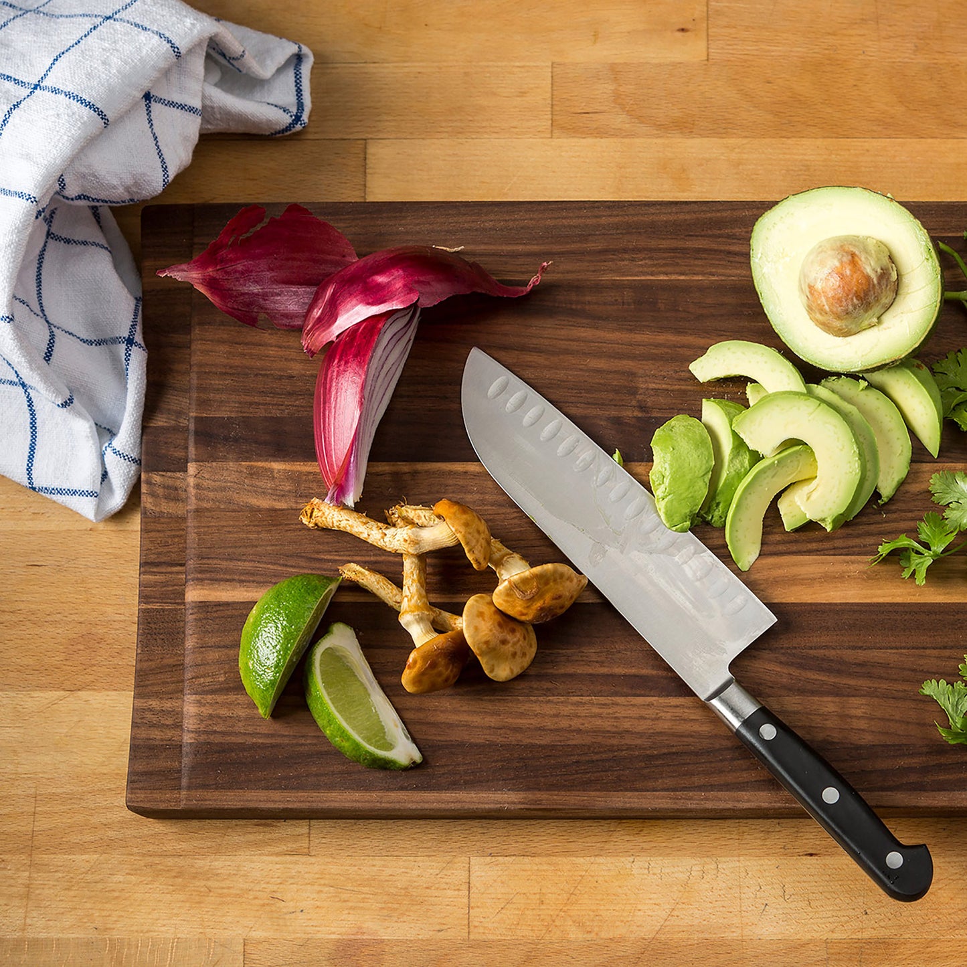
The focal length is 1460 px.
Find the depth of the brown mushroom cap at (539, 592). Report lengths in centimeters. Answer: Approx. 59.7 centimeters
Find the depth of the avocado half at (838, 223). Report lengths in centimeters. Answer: Approx. 61.4 centimeters
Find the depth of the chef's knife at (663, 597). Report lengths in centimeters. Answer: Approx. 62.3 centimeters
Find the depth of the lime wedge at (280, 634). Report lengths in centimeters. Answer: Approx. 59.9 centimeters
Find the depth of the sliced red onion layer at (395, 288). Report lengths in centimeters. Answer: Approx. 63.4 centimeters
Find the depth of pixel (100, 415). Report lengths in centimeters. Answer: Approx. 67.9 centimeters
